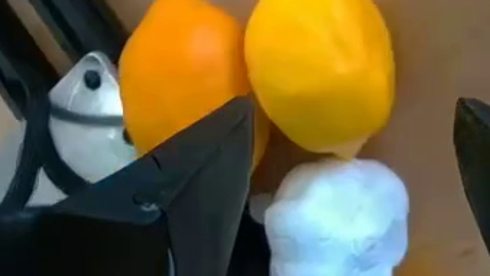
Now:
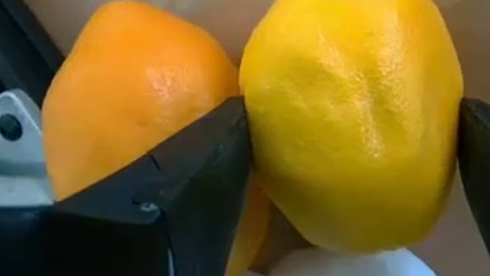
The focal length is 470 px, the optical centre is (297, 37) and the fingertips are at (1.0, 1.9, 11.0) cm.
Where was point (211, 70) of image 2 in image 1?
[230, 43]
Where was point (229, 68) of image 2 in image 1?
[240, 40]
